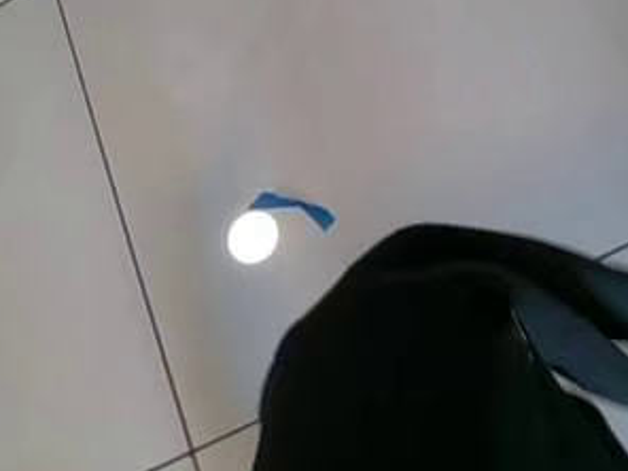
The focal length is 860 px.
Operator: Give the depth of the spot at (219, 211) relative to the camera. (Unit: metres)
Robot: 0.912 metres or so.
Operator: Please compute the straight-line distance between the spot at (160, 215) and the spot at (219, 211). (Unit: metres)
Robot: Estimated: 0.070 metres.
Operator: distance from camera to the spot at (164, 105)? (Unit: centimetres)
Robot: I'd say 96.4 centimetres.
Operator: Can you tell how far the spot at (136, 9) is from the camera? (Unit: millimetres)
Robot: Estimated at 1009 millimetres.
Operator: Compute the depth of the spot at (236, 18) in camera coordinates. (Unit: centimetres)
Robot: The depth is 95.8 centimetres.
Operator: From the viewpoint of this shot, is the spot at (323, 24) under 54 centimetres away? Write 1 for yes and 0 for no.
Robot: 0
